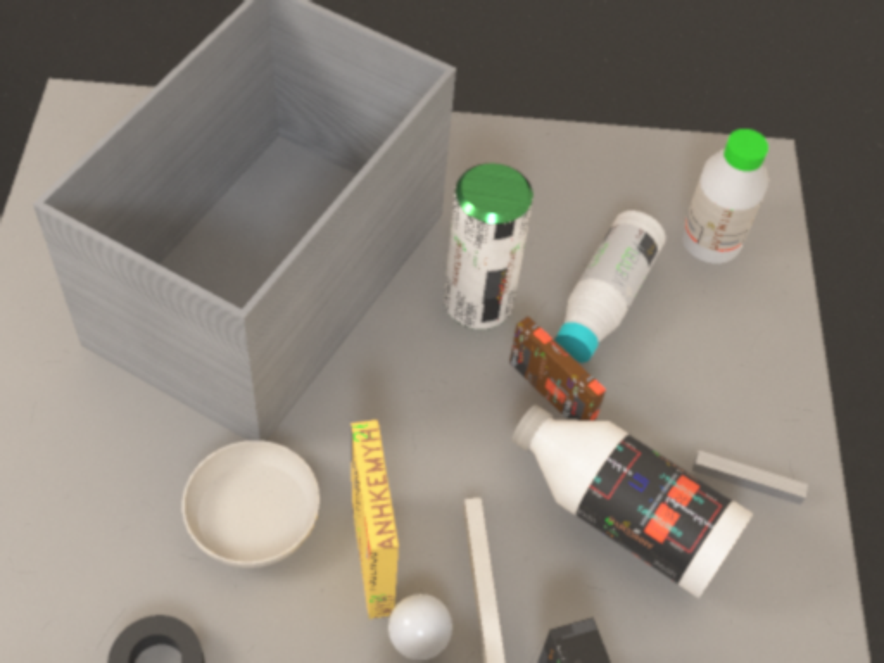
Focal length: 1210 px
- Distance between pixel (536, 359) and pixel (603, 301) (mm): 70 mm
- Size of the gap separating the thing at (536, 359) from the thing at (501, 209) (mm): 28 mm
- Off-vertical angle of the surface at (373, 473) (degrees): 90 deg
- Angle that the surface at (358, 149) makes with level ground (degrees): 90 deg
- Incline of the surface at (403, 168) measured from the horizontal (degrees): 90 deg
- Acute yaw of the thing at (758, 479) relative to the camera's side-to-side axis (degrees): 18 deg
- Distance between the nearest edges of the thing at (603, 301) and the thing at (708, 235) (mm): 25 mm
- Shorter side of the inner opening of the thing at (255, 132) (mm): 150 mm
